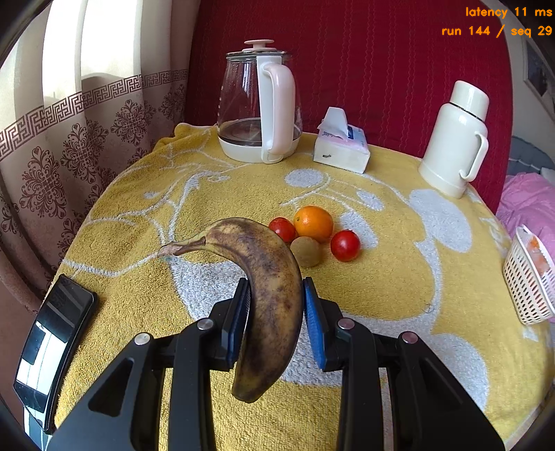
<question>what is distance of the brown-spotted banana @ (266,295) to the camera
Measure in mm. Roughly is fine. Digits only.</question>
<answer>102</answer>
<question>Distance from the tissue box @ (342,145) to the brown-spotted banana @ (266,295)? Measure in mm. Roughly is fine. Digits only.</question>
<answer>294</answer>
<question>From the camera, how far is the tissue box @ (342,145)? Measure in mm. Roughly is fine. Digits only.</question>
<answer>315</answer>
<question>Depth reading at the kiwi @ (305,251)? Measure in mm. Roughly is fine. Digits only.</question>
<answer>182</answer>
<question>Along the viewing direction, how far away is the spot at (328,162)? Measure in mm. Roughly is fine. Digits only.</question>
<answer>341</answer>
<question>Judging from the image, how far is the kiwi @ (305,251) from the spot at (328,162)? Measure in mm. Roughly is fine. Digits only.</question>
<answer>216</answer>
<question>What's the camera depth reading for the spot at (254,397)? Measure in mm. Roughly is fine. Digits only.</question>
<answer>78</answer>
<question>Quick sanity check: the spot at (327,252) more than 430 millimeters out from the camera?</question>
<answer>No</answer>
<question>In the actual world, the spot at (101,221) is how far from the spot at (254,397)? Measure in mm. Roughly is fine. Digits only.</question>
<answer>260</answer>
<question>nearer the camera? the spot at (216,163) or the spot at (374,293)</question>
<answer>spot at (374,293)</answer>
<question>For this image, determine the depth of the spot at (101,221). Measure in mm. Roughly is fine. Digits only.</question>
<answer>203</answer>
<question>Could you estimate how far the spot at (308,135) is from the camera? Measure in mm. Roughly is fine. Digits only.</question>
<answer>420</answer>
